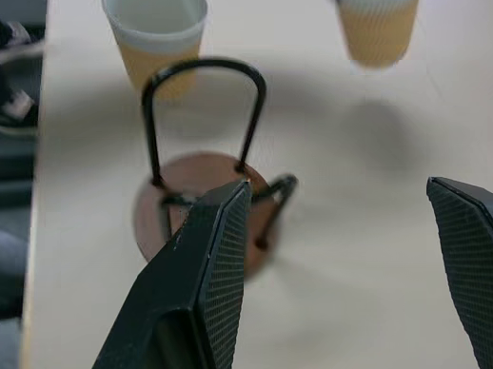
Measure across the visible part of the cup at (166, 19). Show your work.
True span ≈ 7.2 cm
Edges: (115, 39), (206, 5)
Span in the image = √((206 − 115)² + (39 − 5)²) = 97 px
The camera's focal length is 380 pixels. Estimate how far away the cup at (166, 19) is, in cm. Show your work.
Distance from the camera = focal length × true span ÷ span in the image = 380 × 7.2 ÷ 97 = 28.2 cm
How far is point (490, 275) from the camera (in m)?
0.071
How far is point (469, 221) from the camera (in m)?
0.079
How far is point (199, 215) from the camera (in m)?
0.078
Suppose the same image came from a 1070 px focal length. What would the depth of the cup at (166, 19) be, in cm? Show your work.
Distance from the camera = focal length × true span ÷ span in the image = 1070 × 7.2 ÷ 97 = 79.4 cm
